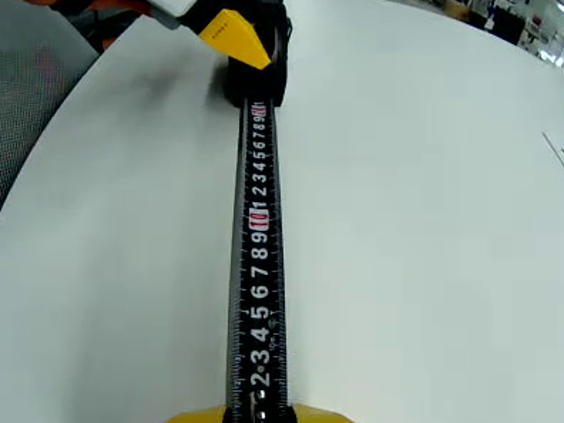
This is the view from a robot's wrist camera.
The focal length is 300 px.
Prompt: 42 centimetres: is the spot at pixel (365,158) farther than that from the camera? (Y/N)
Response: N

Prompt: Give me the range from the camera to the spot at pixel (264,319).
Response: Approx. 12.1 centimetres

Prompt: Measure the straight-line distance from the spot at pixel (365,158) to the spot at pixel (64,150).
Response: Approx. 24.9 centimetres

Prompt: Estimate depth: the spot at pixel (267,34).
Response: Approx. 19.2 centimetres

